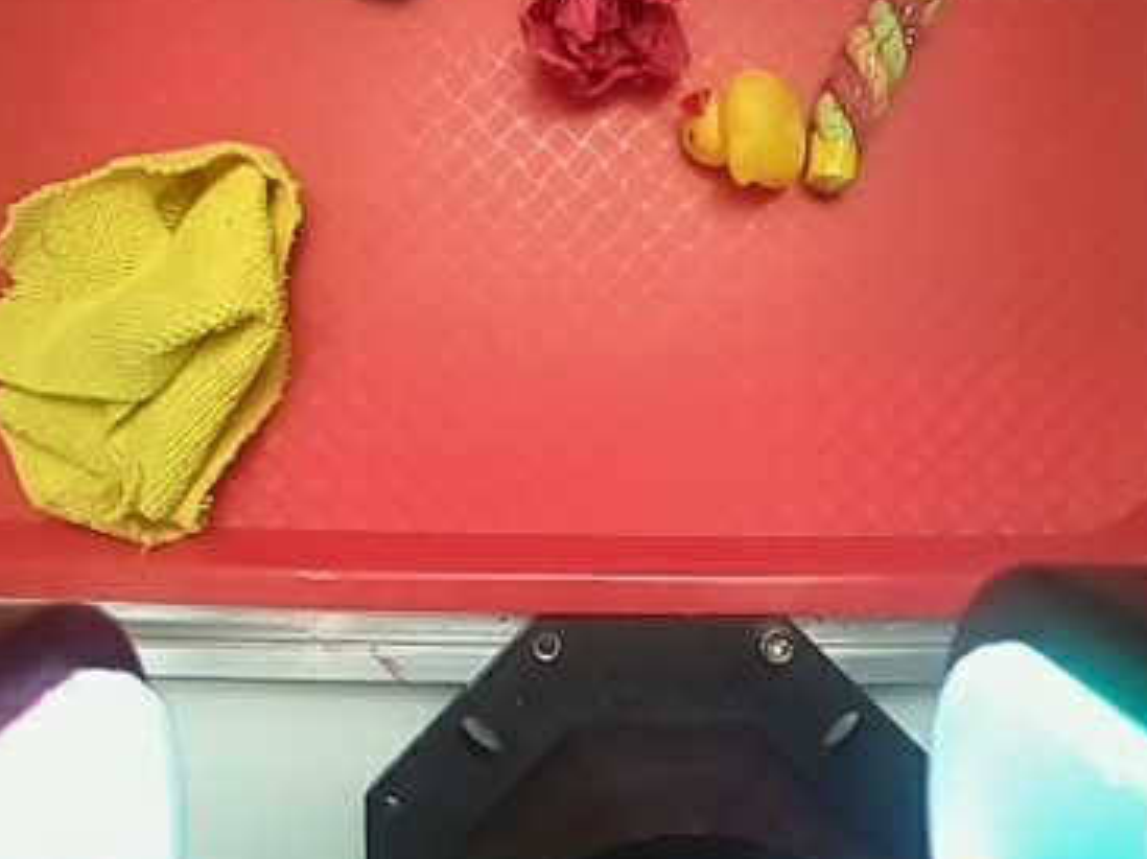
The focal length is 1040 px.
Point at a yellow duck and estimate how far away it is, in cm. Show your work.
Pixel: (744, 130)
Endpoints: (681, 130), (803, 130)
Size in pixels = 803 − 681 = 122 px
Actual size ≈ 3.2 cm
Distance = focal length × actual size / size in pixels = 1040 × 3.2 / 122 = 27.3 cm
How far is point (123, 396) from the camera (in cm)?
27.6
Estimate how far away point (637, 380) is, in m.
0.29
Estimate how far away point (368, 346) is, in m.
0.29
